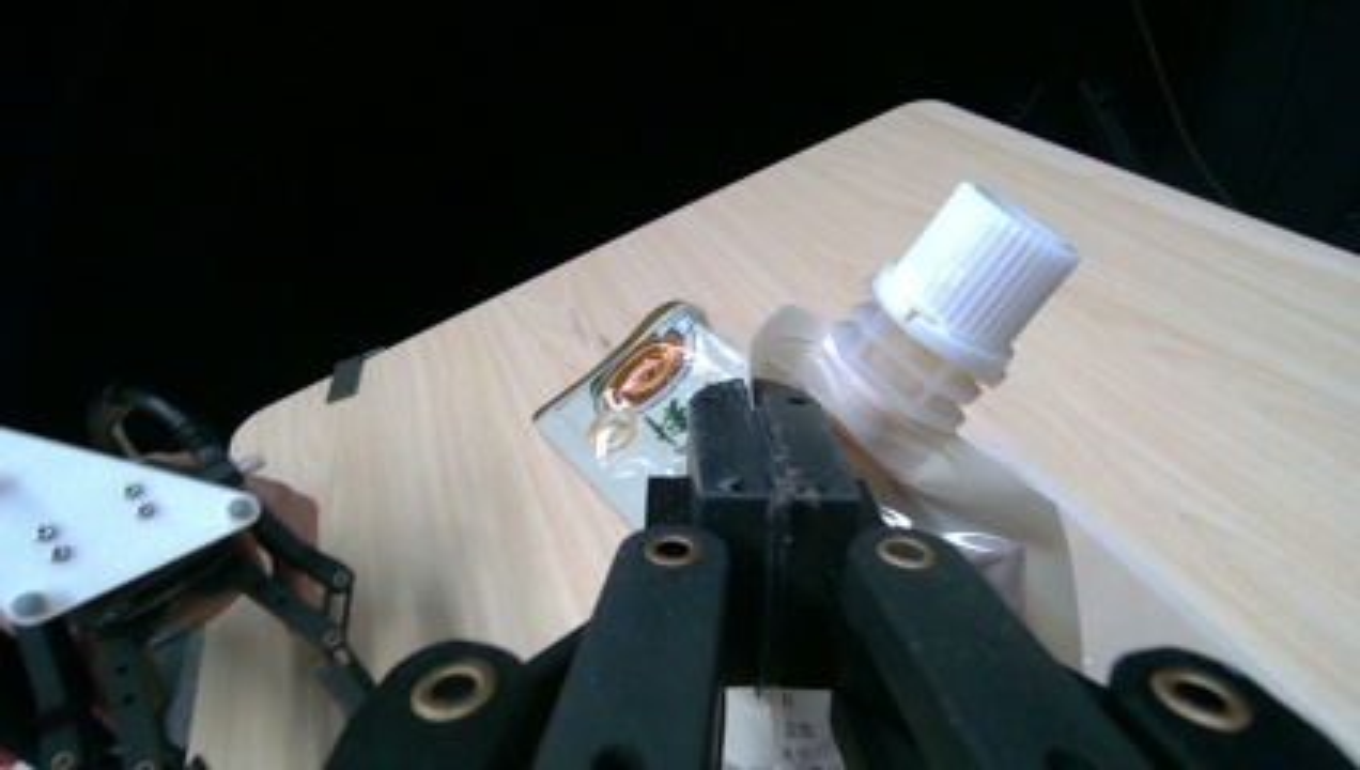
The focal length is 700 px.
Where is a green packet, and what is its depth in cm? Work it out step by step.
Pixel: (617, 421)
Edge pixels: (583, 474), (719, 338)
Size in the image = sqrt((719 - 583)**2 + (474 - 338)**2) = 192 px
Physical size ~ 10.6 cm
Distance from the camera = focal length * physical size / size in the image = 700 * 10.6 / 192 = 38.6 cm
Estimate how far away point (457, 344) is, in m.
0.49
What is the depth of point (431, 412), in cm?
44.7
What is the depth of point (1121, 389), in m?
0.32
